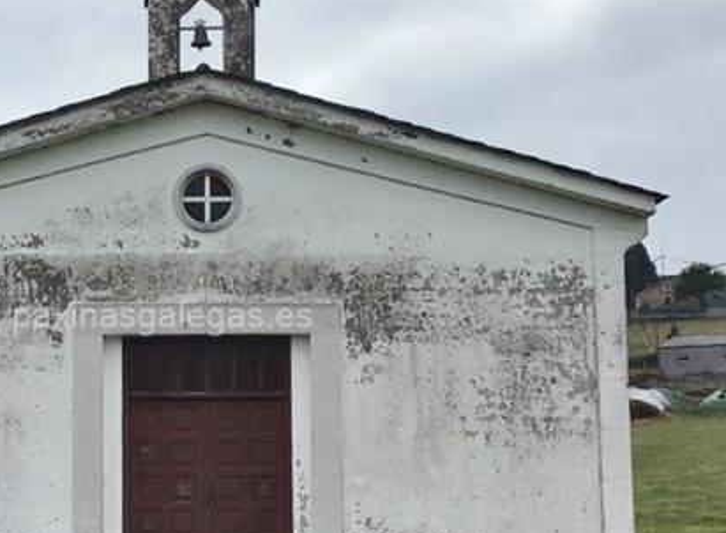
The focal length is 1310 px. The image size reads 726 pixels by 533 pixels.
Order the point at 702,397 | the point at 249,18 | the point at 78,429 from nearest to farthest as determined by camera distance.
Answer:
1. the point at 78,429
2. the point at 249,18
3. the point at 702,397

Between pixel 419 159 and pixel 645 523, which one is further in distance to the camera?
pixel 645 523

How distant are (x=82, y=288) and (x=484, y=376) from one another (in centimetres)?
388

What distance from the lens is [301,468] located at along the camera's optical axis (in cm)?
1233

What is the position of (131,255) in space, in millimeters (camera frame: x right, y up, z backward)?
(-2196, 114, -12276)

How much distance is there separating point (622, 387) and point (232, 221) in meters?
3.97

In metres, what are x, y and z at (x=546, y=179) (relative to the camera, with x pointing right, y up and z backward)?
(1.69, 0.82, -12.75)

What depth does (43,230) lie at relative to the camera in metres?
12.2

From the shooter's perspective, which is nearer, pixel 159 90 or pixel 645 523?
pixel 159 90

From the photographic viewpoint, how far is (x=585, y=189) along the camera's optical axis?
12.8m

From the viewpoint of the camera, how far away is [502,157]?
12.7 metres

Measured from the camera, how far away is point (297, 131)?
12690 mm

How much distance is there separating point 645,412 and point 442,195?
129ft

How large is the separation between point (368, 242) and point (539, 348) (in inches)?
74.2

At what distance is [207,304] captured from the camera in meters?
12.4

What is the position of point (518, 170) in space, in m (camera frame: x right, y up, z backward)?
(1.43, 0.90, -12.73)

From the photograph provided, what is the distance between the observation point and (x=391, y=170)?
42.0 feet

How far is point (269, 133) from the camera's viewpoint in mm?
12647

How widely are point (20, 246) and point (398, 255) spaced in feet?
11.8

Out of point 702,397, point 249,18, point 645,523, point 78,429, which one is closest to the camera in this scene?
point 78,429

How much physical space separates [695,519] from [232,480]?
386 inches

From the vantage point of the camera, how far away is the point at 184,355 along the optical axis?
12524 mm

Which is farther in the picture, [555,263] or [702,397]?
[702,397]
